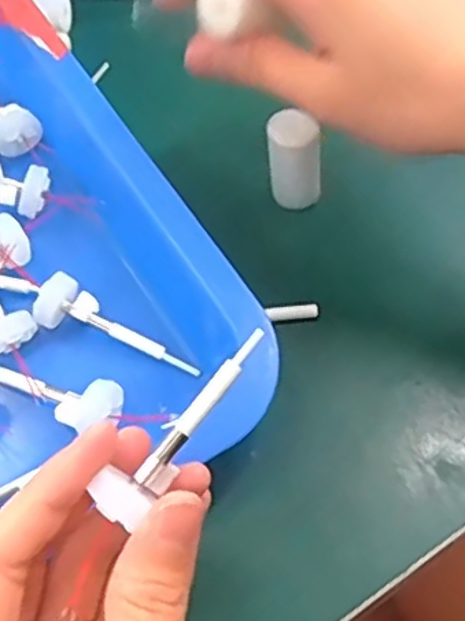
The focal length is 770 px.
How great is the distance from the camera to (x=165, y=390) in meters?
0.280

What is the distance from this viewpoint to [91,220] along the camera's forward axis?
304 millimetres

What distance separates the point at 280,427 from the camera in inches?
10.83

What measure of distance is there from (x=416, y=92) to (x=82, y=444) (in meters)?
0.145

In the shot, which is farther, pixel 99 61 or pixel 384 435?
pixel 99 61

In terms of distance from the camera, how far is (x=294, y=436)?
27.4 centimetres

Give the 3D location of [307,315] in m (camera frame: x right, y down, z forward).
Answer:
(0.029, 0.002, 0.297)

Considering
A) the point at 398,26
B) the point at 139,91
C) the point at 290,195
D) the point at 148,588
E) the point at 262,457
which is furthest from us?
the point at 139,91

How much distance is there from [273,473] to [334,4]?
0.154 m

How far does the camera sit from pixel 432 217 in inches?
12.60

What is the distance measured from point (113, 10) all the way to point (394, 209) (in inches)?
7.30

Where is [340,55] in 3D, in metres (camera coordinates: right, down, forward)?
(0.034, -0.080, 0.242)

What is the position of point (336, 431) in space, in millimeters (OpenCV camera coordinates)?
(37, 43, 276)

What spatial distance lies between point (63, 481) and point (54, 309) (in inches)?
4.27

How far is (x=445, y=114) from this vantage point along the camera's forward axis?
23.9cm

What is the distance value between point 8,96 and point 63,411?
15.7 cm

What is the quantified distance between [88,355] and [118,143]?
3.26 inches

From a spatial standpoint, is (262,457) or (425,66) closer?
(425,66)

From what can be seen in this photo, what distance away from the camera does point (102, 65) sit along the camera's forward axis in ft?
1.252

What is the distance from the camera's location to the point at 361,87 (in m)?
0.243

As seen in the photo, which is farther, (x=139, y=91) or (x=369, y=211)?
(x=139, y=91)

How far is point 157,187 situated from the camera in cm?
28.8

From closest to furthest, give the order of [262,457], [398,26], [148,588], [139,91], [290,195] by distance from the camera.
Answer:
1. [148,588]
2. [398,26]
3. [262,457]
4. [290,195]
5. [139,91]
